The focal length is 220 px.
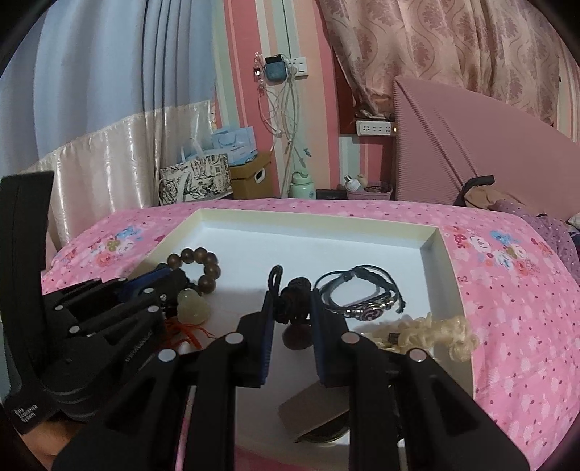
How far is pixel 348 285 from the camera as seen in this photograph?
211mm

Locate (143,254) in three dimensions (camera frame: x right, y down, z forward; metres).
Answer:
(-0.225, 0.025, 0.288)

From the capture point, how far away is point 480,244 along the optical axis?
212 mm

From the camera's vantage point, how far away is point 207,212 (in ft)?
1.026

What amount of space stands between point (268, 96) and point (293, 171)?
1.194 feet

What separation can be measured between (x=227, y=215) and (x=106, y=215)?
474 millimetres

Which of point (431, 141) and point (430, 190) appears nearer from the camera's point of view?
point (431, 141)

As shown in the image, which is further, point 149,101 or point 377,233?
point 149,101

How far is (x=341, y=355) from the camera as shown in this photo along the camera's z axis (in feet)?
0.234

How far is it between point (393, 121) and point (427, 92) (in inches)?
7.93

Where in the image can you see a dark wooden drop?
(295, 337)

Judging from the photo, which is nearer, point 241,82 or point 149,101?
point 149,101

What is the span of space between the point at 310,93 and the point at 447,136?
0.575 m

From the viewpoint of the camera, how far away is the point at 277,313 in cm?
11.4

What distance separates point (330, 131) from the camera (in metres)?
0.855

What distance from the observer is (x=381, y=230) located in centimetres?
24.5

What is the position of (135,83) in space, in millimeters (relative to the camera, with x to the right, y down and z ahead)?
(-412, -409, 377)

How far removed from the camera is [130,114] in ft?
1.337
